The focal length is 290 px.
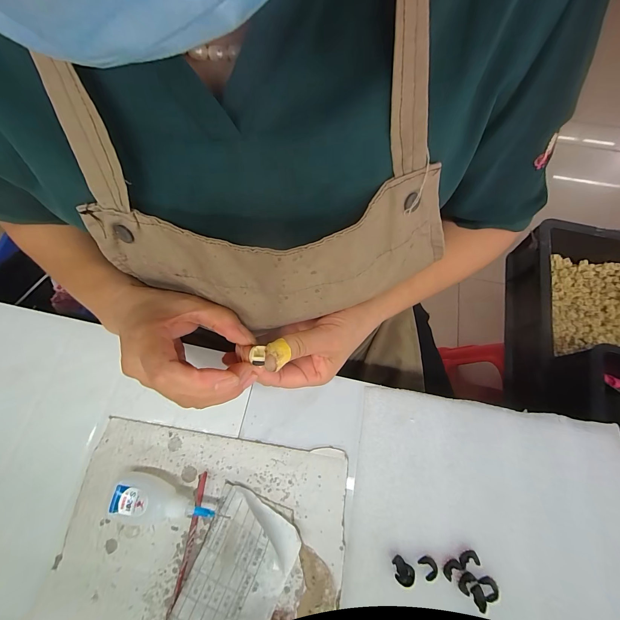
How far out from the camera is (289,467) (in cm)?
26.6

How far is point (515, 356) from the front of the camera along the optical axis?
58.4 cm

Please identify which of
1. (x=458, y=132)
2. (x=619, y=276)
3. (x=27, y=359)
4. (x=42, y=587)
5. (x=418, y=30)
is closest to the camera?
(x=418, y=30)

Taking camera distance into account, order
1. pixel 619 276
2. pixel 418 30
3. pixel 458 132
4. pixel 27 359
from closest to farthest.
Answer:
pixel 418 30 < pixel 458 132 < pixel 27 359 < pixel 619 276

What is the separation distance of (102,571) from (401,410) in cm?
28.9

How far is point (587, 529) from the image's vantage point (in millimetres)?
253

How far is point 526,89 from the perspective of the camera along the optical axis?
16.6 cm

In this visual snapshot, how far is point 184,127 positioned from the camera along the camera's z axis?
159mm

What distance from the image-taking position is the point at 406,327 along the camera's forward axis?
0.429m

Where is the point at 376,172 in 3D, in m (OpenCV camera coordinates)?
(0.040, -0.084, 0.177)

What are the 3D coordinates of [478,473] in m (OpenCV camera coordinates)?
(0.155, 0.150, 0.266)

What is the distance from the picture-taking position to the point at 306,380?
241mm

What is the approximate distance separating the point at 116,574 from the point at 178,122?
34.2 cm

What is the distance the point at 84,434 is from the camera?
27.3 centimetres

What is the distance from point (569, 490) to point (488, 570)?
0.104 m

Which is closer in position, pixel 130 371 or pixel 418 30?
pixel 418 30

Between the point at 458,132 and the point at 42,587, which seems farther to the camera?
the point at 42,587

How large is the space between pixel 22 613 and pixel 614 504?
19.93 inches

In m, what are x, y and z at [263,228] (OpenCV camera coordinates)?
(-0.030, -0.053, 0.190)

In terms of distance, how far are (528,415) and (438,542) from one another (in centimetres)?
14.5

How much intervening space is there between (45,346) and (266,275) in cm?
27.9

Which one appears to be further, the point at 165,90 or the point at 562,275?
the point at 562,275

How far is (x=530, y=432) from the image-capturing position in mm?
278
